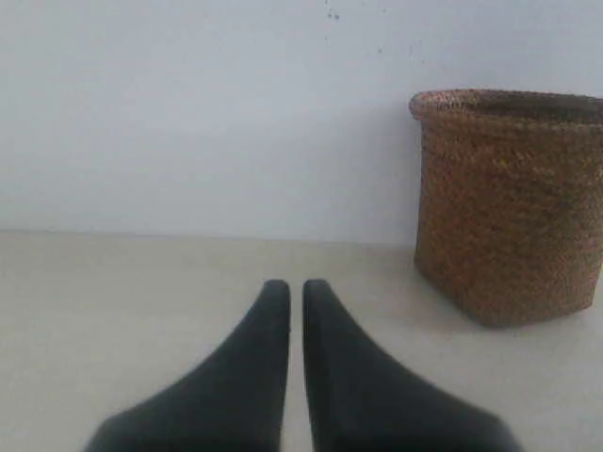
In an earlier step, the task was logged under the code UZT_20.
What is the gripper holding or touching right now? The gripper doesn't appear to be holding or touching anything.
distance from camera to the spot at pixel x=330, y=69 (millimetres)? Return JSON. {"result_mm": 640}
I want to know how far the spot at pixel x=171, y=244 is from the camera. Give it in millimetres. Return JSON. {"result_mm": 699}
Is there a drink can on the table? No, there isn't.
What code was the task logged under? UZT_20
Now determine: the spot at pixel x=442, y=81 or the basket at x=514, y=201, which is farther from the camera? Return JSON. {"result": "spot at pixel x=442, y=81"}
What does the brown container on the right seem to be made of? It seems to be made of a woven material like wicker.
